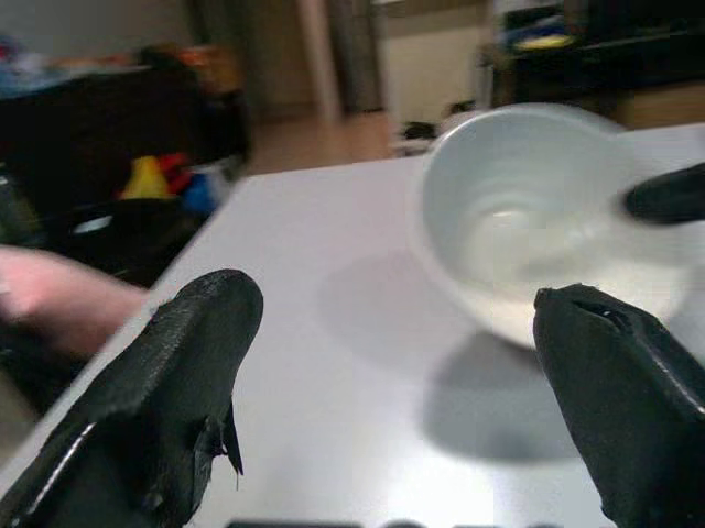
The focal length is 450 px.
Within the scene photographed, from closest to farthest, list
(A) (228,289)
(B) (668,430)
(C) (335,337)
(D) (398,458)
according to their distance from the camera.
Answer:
(B) (668,430) → (A) (228,289) → (D) (398,458) → (C) (335,337)

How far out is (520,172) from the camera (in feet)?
0.954

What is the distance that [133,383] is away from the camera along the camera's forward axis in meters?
0.060

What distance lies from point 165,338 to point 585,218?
277mm

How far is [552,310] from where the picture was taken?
0.091 metres

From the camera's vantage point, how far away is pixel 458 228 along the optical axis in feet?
0.936

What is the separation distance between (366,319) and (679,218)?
22.1 cm

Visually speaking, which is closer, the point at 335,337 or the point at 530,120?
the point at 530,120

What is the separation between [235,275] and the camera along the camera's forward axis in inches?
3.54

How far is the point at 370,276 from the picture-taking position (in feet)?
1.383

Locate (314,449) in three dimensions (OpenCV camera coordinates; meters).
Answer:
(-0.029, 0.110, 0.266)

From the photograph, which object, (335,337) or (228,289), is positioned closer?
(228,289)

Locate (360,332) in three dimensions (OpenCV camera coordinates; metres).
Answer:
(-0.001, 0.054, 0.355)

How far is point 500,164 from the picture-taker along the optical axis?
0.288 metres

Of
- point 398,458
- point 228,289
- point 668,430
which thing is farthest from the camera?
point 398,458

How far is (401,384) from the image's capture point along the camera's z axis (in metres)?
0.303

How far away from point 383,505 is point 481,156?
0.687ft

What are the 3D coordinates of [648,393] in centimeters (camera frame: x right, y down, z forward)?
(4.2, 1.9, 6.7)

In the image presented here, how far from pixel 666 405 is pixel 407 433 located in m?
0.221

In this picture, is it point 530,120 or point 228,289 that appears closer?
point 228,289

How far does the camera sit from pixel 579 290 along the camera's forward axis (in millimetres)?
87

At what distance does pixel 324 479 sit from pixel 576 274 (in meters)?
0.193

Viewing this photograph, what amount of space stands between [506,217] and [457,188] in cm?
4.1
